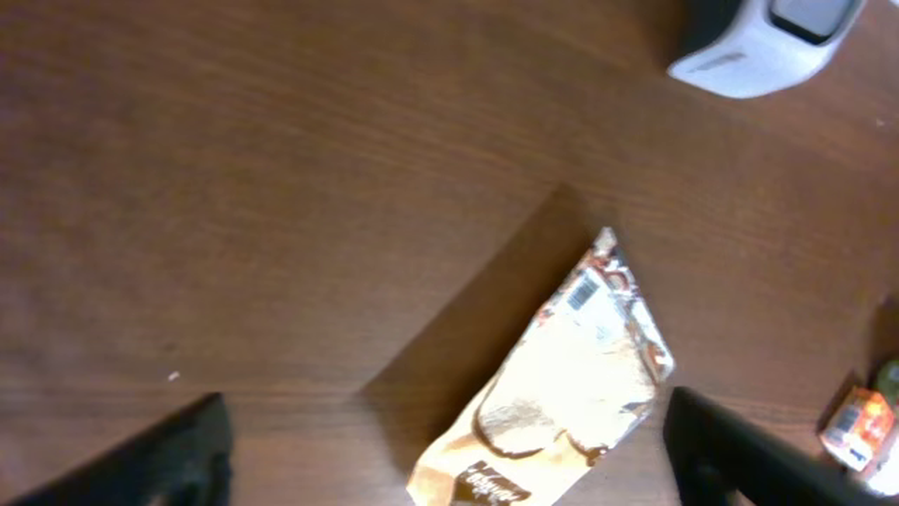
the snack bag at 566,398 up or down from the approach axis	Down
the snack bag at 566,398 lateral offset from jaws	Right by 3.2 in
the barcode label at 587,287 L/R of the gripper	Right
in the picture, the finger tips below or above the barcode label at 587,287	Below
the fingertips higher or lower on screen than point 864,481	Higher
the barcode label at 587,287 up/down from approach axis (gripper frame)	Down by 3.5 in
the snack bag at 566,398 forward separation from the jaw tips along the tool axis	6.7 in
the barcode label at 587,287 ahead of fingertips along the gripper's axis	8.0 in
